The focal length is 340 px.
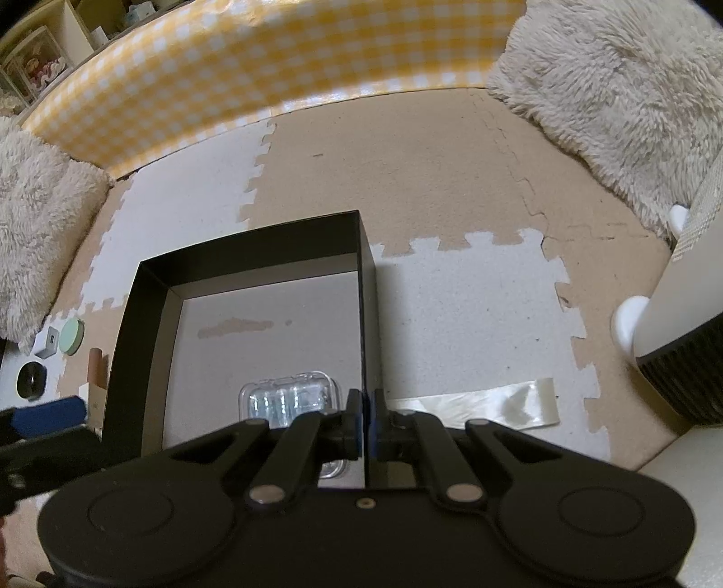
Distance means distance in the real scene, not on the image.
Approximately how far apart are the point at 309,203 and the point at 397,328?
16.7cm

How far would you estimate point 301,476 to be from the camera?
0.060 metres

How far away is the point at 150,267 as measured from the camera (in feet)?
0.813

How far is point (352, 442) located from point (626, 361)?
0.231 m

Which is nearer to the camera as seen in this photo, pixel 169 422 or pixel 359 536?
pixel 359 536

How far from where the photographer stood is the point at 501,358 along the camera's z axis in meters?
0.224

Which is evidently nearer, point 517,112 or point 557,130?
point 557,130

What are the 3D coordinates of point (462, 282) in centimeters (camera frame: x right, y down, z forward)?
(7.3, -2.5, 25.7)

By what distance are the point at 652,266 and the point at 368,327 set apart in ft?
0.892

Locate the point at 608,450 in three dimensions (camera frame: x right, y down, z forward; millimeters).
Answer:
(168, 97, 178)

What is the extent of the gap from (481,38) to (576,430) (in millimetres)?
464

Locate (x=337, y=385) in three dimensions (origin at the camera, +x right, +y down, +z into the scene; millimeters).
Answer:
(-23, 51, 234)

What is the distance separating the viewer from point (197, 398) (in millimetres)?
250

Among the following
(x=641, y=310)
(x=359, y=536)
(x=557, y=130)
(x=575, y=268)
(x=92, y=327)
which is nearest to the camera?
(x=359, y=536)

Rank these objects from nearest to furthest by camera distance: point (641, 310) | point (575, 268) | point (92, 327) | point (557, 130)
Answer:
point (641, 310)
point (575, 268)
point (557, 130)
point (92, 327)

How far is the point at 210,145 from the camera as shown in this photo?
43.8 centimetres

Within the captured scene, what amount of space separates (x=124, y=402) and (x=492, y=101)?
53.0cm

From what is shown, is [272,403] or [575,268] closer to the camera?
[272,403]

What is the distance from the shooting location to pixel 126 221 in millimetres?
403

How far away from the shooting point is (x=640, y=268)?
0.230 meters

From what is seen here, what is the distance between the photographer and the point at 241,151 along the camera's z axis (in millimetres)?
406

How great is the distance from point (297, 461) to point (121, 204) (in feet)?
1.943

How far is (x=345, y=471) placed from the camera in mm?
197
